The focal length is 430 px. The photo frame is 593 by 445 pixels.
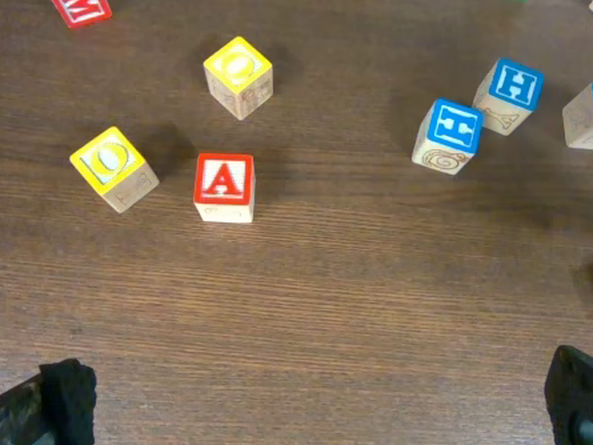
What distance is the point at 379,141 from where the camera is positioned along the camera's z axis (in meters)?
0.28

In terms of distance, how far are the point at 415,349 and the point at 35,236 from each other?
22.9 cm

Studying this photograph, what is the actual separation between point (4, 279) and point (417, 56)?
11.73 inches

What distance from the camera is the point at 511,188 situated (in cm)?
27.5

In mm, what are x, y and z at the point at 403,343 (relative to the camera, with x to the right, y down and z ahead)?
(61, 69, 243)

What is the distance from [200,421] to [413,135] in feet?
0.70

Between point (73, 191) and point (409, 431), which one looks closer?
point (409, 431)

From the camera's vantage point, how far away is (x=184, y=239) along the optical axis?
25.8cm

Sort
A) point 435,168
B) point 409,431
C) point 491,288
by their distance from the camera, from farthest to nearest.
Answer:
point 435,168, point 491,288, point 409,431

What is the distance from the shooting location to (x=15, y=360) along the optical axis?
23.4cm

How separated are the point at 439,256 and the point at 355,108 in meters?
0.11

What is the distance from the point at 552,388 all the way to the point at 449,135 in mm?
189

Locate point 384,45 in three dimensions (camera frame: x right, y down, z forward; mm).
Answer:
(63, -125, 307)

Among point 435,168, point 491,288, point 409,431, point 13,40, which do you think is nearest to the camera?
point 409,431

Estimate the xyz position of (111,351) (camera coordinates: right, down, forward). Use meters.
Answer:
(-0.101, 0.070, 0.237)

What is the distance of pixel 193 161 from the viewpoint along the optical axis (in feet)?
0.90

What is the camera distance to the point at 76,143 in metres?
0.28

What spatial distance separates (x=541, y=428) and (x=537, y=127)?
0.19m

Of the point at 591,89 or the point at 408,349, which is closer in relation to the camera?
the point at 408,349

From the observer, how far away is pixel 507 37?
313 millimetres

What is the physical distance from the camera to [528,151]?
28.4cm

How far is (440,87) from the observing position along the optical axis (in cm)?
29.8

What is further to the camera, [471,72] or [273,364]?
[471,72]
